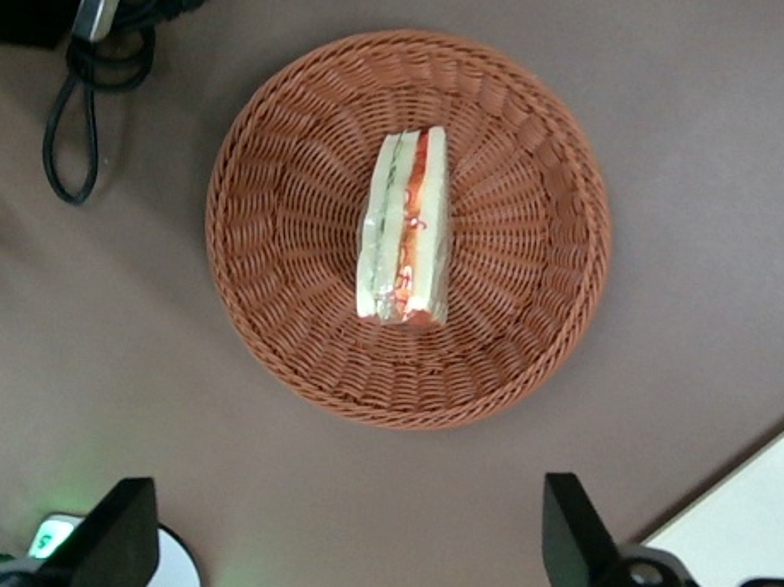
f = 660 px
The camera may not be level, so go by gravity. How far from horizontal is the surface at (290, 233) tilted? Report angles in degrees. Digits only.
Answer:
2
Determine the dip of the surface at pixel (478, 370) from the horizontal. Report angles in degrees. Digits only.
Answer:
58
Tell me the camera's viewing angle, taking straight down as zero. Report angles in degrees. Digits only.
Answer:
19
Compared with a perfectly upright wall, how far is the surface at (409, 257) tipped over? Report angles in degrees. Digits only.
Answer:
46
